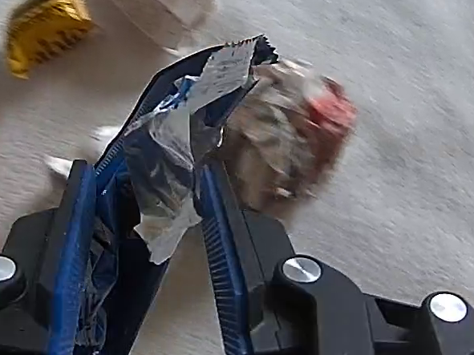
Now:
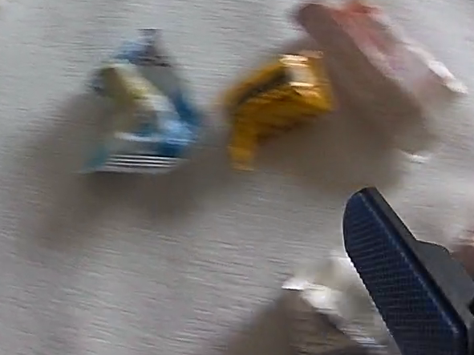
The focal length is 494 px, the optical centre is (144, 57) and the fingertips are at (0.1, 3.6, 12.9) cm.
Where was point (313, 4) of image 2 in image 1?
out of view
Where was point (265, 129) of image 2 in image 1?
[40, 45]
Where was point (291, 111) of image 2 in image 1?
[57, 27]
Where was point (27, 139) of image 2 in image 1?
out of view
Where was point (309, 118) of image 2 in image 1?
[81, 32]
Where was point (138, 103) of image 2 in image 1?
out of view
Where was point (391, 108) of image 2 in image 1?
[145, 12]
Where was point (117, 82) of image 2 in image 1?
out of view
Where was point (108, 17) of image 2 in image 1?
out of view
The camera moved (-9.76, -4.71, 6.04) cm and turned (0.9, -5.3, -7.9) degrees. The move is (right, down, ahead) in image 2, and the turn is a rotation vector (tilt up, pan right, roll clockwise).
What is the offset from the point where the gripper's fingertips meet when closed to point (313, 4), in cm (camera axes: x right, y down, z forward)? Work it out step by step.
In image 1: out of view, so can't triangulate
Depth by eye ~ 26.9 cm
Right of the camera ~ 9.7 cm
Down from the camera ~ -3.0 cm
From the fingertips = (right, down, depth) - fingertips = (9.7, -3.0, 26.9) - (0.1, 3.6, 12.9) = (9.6, -6.6, 14.0) cm
Between the fingers? no
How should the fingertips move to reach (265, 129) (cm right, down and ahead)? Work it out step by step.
In image 1: (40, 45)
Lens distortion: small
With the camera's turn undone = (40, 45) rotated by (-0.9, 5.3, 7.9) degrees = (89, 42)
Parallax in x = 89 - 265 = -176 px
Pixels from centre = 89 - 144 = -55 px
Depth = (focal length * move right - pixels from centre * move ahead) / parallax = (494 * (-9.76) - (-55) * 6.04) / (-176) = (-4821.44 - (-332.2)) / (-176) = -4489.24 / (-176) = 25.5 cm
Right of the camera ~ 6.4 cm
Down from the camera ~ 3.8 cm
From the fingertips = (right, down, depth) - fingertips = (6.4, 3.8, 25.5) - (0.1, 3.6, 12.9) = (6.3, 0.2, 12.6) cm
Between the fingers? no
